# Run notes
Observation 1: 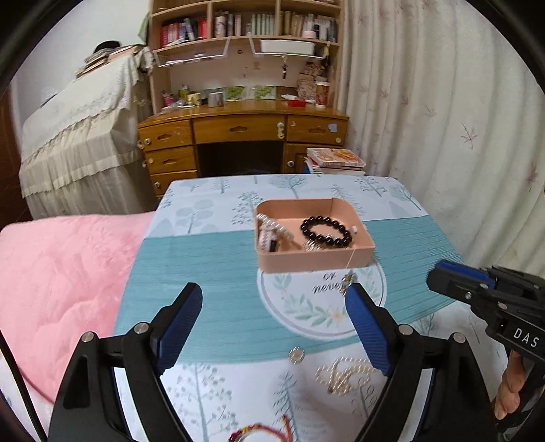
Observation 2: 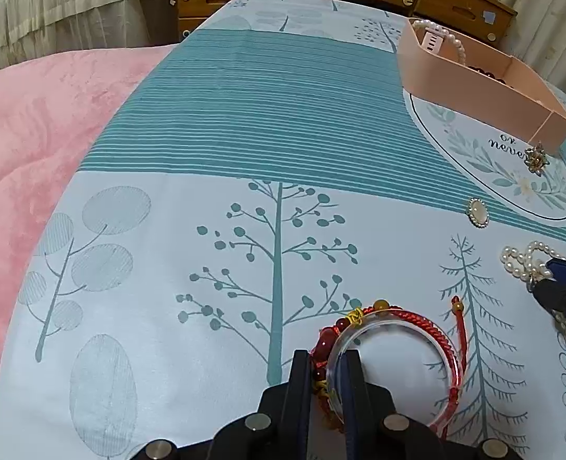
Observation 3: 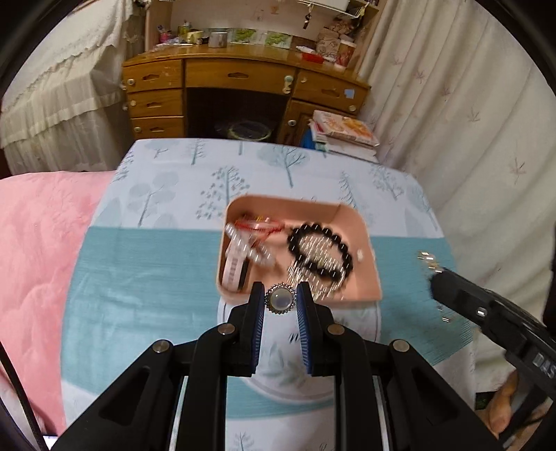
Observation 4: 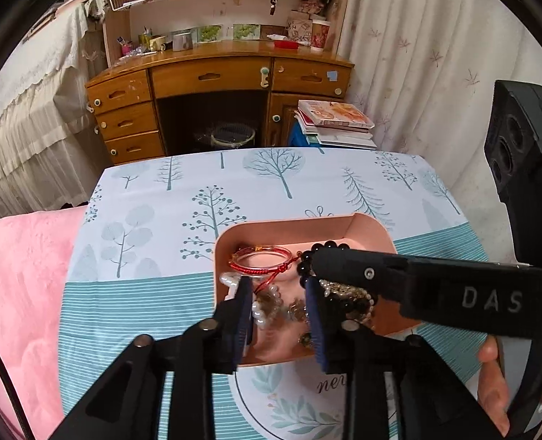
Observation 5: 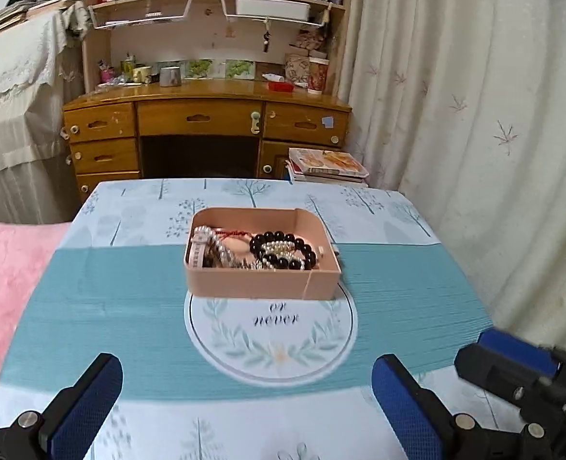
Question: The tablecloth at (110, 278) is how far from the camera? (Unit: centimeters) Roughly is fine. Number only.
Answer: 33

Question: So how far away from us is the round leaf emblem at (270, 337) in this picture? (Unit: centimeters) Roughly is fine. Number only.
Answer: 30

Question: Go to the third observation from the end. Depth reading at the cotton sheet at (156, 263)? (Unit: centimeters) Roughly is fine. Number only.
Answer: 23

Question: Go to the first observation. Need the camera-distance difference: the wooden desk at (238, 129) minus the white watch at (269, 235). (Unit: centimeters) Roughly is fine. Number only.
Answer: 71

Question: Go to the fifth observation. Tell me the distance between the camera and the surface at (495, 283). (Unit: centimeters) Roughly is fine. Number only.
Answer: 47

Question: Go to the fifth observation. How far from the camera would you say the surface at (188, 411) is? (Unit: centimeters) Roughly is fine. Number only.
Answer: 22

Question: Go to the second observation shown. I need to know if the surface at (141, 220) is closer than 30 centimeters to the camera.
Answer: Yes

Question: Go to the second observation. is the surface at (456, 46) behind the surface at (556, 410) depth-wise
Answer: Yes

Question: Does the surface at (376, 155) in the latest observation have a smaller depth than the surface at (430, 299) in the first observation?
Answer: No

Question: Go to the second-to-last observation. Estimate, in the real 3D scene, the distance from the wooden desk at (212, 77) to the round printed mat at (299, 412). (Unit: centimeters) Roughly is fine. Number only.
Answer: 99

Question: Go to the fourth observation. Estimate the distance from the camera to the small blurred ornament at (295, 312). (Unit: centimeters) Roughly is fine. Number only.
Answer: 20

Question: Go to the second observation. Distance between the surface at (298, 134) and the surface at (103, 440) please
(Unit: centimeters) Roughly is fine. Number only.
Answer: 20

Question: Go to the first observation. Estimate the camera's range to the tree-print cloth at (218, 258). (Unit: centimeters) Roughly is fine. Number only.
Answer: 33

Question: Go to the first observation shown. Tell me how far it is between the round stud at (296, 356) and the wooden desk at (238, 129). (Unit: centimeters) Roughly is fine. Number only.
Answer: 106

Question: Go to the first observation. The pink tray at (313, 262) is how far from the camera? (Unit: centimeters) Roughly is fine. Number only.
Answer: 30

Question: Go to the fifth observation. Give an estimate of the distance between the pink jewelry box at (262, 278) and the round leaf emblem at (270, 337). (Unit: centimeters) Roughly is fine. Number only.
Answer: 6

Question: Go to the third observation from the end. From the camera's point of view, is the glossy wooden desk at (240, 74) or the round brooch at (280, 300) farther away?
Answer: glossy wooden desk

